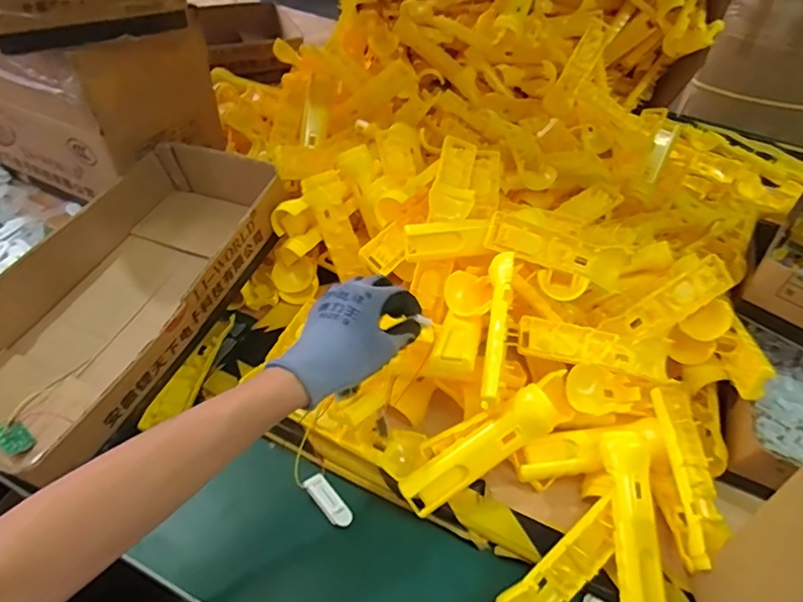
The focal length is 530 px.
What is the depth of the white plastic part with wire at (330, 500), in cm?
51.4
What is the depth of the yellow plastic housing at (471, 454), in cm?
50.2
